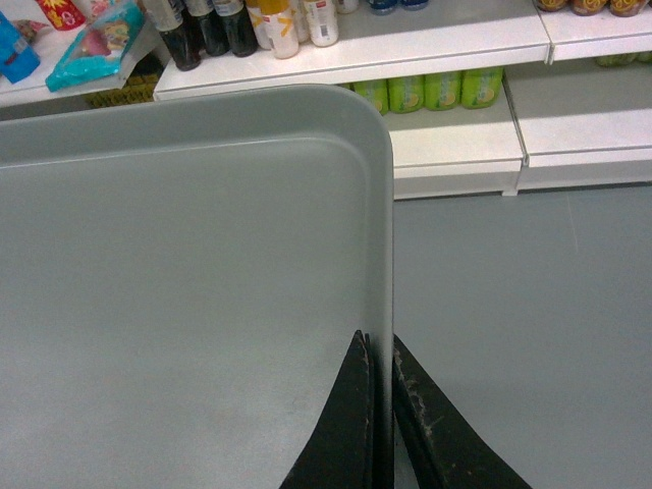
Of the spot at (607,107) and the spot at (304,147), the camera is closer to the spot at (304,147).
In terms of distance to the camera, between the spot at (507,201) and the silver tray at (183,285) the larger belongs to the spot at (507,201).
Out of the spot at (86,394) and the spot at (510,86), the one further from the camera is the spot at (510,86).
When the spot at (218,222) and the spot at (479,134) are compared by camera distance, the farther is the spot at (479,134).
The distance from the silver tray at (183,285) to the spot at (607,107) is 1237mm.
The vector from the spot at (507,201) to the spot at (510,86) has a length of 328mm.
